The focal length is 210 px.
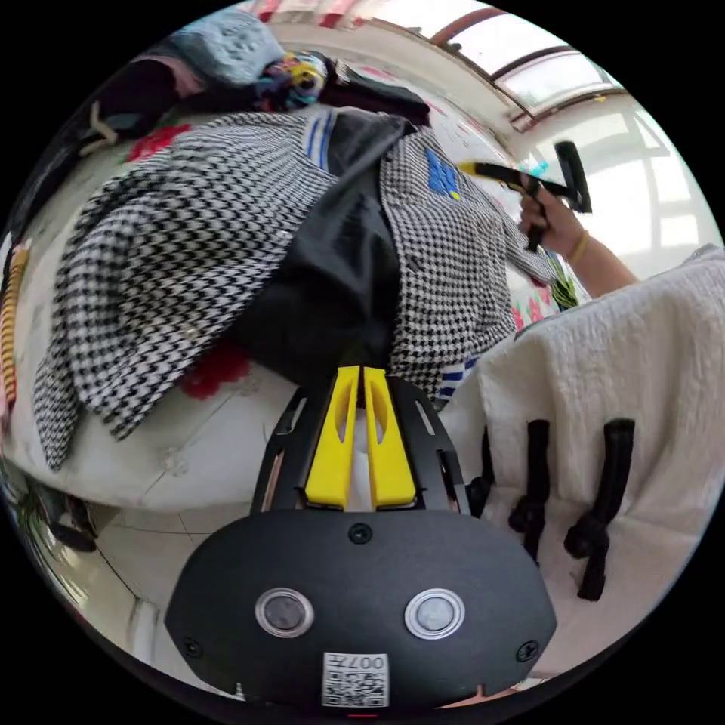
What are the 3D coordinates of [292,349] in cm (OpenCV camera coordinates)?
(-5.8, -1.4, 15.5)

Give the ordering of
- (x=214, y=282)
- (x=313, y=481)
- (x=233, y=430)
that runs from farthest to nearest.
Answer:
1. (x=233, y=430)
2. (x=214, y=282)
3. (x=313, y=481)

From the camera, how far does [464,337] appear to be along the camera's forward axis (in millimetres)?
214

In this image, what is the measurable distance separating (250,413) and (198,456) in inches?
2.67

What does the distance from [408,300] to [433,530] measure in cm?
17.1

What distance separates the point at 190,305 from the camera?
0.11m

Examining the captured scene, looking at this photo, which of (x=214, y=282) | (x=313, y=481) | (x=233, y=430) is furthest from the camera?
(x=233, y=430)

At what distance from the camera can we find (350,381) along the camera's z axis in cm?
11.1

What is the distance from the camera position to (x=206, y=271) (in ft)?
0.38

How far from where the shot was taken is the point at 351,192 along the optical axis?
164mm

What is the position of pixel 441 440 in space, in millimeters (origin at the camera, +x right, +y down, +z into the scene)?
(29, 29, 79)

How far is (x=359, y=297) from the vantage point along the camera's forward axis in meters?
0.14

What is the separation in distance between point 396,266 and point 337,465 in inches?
6.29

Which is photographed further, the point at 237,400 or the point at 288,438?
the point at 237,400

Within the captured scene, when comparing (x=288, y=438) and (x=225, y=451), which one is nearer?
(x=288, y=438)

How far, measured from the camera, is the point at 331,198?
0.15m

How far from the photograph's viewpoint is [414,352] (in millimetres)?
191

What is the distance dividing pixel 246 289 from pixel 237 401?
0.334 feet

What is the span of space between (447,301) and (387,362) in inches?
3.65

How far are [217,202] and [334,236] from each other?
9.2cm

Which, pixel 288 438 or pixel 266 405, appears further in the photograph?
pixel 266 405

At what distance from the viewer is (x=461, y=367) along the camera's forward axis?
0.22m

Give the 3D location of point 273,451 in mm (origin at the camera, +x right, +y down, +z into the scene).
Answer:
(-36, 31, 72)
